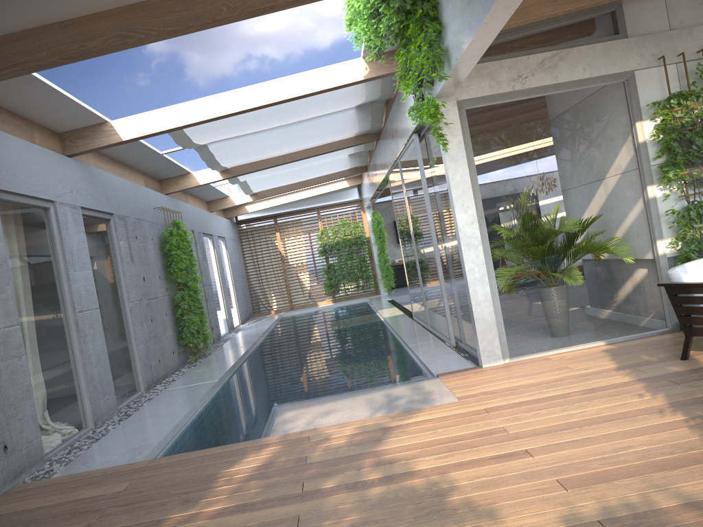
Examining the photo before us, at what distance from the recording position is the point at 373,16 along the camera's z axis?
5808 millimetres

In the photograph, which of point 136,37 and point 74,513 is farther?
point 136,37

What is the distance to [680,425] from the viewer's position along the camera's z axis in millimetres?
3575

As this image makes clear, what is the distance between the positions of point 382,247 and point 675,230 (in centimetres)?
1137

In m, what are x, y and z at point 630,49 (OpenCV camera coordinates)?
(2.78, -2.14, 6.07)

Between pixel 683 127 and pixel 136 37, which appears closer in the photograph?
pixel 136 37

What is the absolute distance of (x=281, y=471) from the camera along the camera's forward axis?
402 cm

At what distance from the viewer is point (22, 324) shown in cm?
554

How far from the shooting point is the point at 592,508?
2760 mm

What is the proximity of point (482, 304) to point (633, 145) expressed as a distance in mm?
2220

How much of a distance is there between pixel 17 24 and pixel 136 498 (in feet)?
11.5

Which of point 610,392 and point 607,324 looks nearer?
point 610,392

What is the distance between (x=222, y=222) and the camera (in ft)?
54.9

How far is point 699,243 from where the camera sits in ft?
19.5

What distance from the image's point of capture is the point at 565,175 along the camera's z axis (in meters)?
6.12

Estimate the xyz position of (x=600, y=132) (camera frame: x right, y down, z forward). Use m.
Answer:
(2.50, -1.32, 6.12)

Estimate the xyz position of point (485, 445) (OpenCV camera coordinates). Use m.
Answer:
(0.84, 1.14, 3.82)

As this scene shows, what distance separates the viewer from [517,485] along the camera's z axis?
3.14m

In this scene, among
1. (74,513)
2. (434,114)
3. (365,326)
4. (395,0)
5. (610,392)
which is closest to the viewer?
(74,513)

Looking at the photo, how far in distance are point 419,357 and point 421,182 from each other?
2.19m

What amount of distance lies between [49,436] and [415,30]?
4981 mm

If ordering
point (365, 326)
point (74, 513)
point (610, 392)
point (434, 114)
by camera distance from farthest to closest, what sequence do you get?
1. point (365, 326)
2. point (434, 114)
3. point (610, 392)
4. point (74, 513)

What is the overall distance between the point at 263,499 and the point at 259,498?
0.10 feet
